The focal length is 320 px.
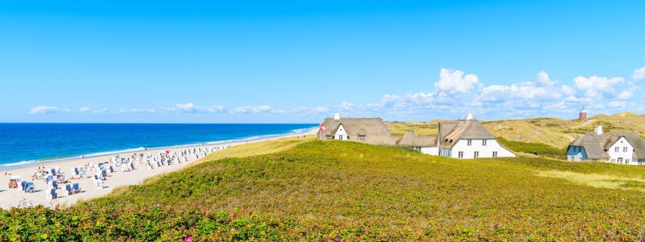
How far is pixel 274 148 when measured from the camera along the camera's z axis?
45414mm

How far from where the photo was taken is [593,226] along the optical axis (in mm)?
10124

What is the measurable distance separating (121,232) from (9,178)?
50507 mm

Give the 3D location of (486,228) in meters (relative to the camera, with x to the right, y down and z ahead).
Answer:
(5.01, 3.28, 9.81)

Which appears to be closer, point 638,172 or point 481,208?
point 481,208

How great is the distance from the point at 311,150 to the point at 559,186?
23.7 meters

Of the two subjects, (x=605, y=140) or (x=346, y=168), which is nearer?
(x=346, y=168)

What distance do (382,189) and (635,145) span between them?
60.0 meters

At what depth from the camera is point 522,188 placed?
20779 millimetres

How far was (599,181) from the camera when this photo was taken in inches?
994

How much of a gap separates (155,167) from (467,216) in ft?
176

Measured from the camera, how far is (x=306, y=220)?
1020 cm

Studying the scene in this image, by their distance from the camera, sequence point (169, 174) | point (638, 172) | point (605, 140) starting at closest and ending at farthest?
1. point (169, 174)
2. point (638, 172)
3. point (605, 140)

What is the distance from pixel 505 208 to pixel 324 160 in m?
16.9

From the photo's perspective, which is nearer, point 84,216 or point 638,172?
point 84,216

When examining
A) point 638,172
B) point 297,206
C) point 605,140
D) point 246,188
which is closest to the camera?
point 297,206

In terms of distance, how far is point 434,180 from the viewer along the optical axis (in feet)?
74.1

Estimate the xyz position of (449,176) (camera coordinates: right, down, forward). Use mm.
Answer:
(9876, 4308, 25090)

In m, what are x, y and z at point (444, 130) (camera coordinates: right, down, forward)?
(23.10, 1.86, 60.95)

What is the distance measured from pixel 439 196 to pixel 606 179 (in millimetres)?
19506

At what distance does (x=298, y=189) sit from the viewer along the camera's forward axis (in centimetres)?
1924

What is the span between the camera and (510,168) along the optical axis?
112ft

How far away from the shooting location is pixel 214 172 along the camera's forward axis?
22658 millimetres
